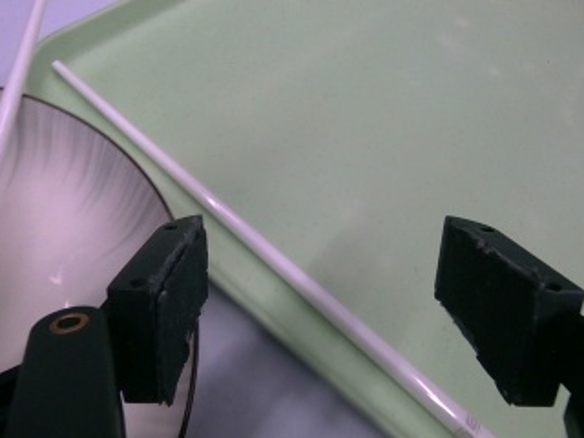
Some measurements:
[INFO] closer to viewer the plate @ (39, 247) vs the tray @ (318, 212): The plate.
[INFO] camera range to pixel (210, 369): 13.4 centimeters.
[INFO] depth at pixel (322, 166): 18.0 centimeters.
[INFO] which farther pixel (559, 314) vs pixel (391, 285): Pixel (391, 285).
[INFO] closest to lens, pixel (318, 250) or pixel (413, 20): Pixel (318, 250).
